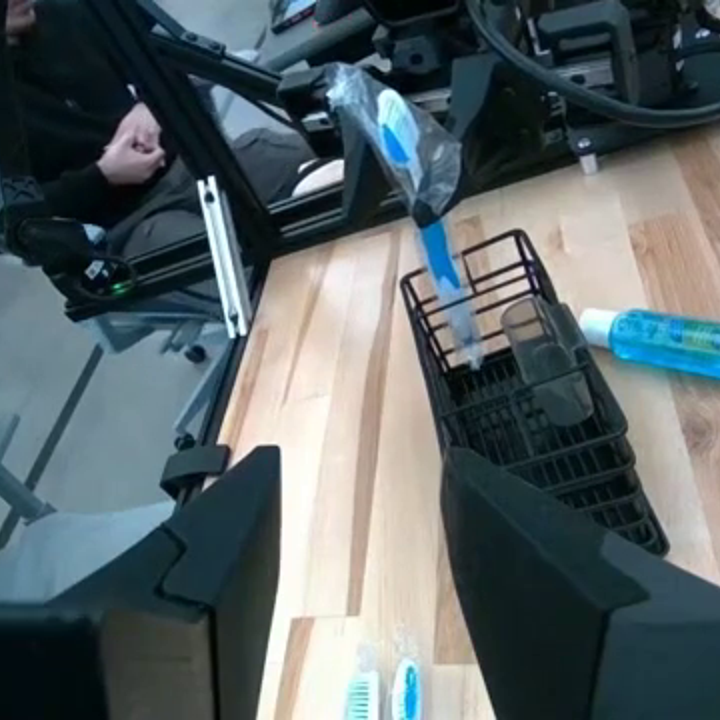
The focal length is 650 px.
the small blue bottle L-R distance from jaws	Right: 20.3 cm
